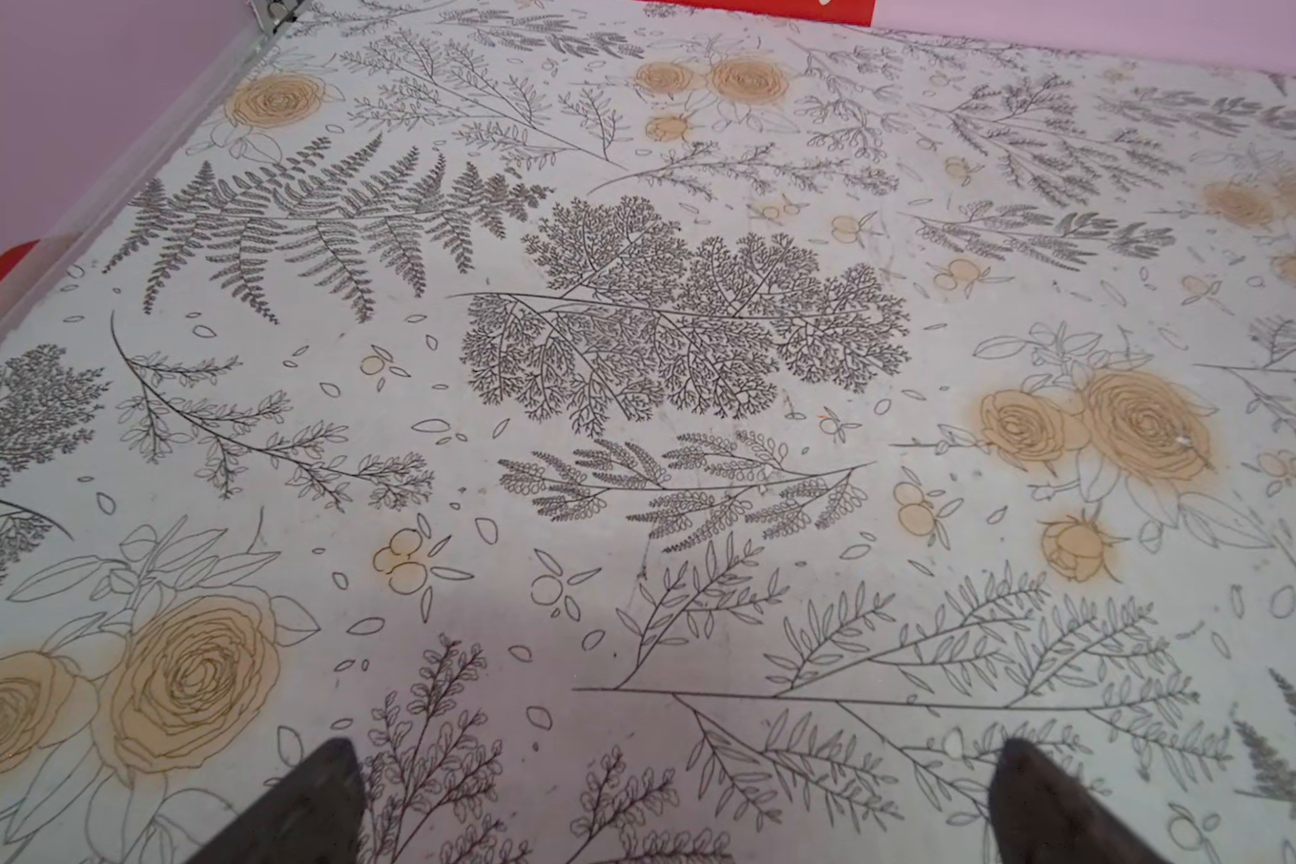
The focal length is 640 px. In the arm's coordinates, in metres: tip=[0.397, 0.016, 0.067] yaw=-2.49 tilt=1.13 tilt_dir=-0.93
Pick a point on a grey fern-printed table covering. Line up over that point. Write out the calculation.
Grey fern-printed table covering: pixel (672, 415)
Where the gripper would land: (681, 814)
Error right in the image ≈ -0.003 m
Error up in the image ≈ 0.098 m
Image right, in the arm's axes = (cos(yaw), sin(yaw)) = (cos(-2.49), sin(-2.49)) = (-0.795, -0.606)
Image up, in the arm's axes = (-sin(yaw), cos(yaw)) = (0.606, -0.795)
Move = error right × image right + error up × image up = -0.003 × (-0.795, -0.606) + 0.098 × (0.606, -0.795) = (0.062, -0.076) m
New position = tip + move = (0.397, 0.016) + (0.062, -0.076) = (0.459, -0.060) m
Length of the move = √(0.062² + (-0.076)²) = 0.098 m
Lined up already (within 0.02 m)? 0.098 ≥ 0.02, so no
